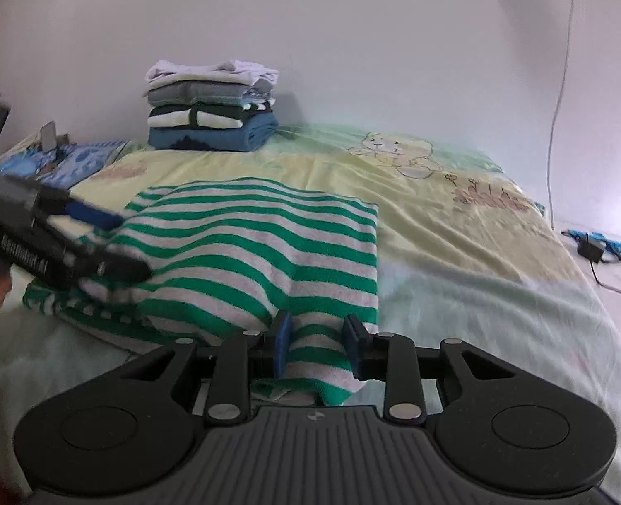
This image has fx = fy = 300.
lens-to-spot at 335,259 distance:
19.3 cm
lens-to-spot at 464,55 distance:
53.5 cm
lens-to-spot at 395,160 distance:
52.4 cm
lens-to-spot at 134,35 distance:
61.6 cm
lens-to-spot at 225,56 distance:
64.0 cm
lens-to-spot at 269,193 distance:
24.3 cm
d(the spot at 464,55, the spot at 202,220):
68.2 cm
depth of the spot at 202,220:
21.9 cm
